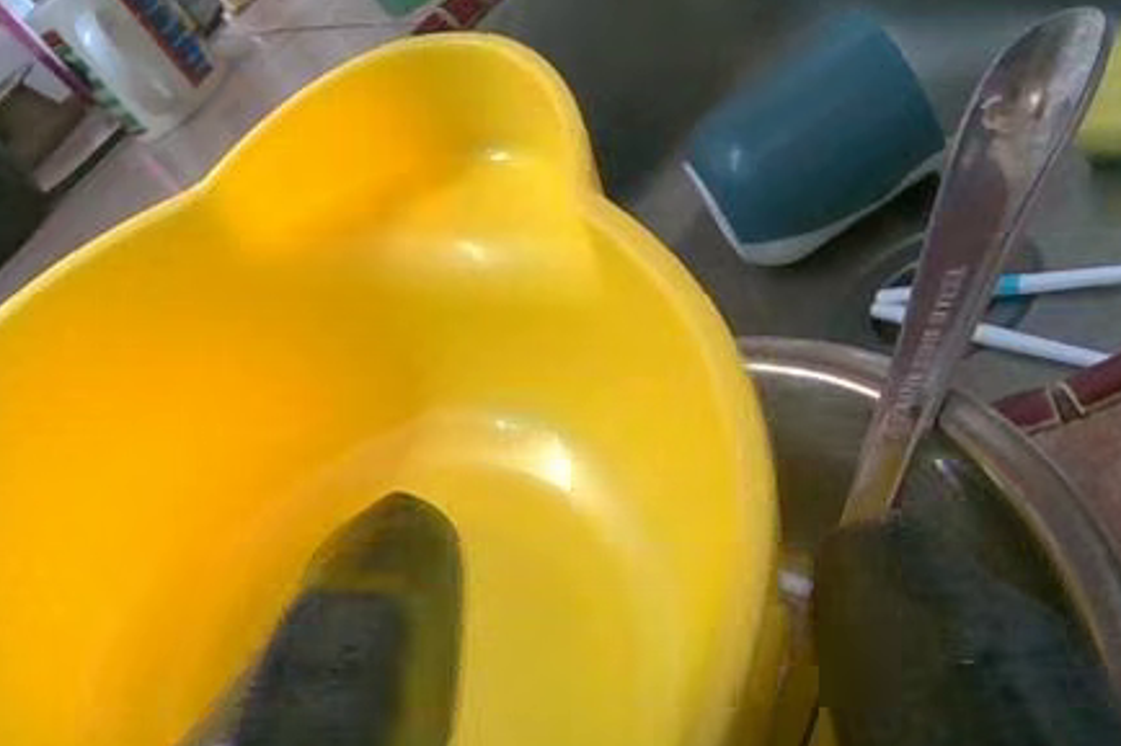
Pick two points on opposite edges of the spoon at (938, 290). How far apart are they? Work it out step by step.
True size: about 7.3 cm
Opposite edges: (860, 452), (1075, 8)
Size in pixels = sqrt((1075 - 860)^2 + (452 - 8)^2) = 493 px
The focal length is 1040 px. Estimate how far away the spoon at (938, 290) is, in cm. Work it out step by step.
Distance = focal length * true size / size in pixels = 1040 * 7.3 / 493 = 15.4 cm
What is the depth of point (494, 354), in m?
0.157
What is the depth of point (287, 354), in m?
0.163
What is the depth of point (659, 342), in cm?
12.1
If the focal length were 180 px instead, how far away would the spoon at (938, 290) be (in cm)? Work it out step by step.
Distance = focal length * true size / size in pixels = 180 * 7.3 / 493 = 2.7 cm
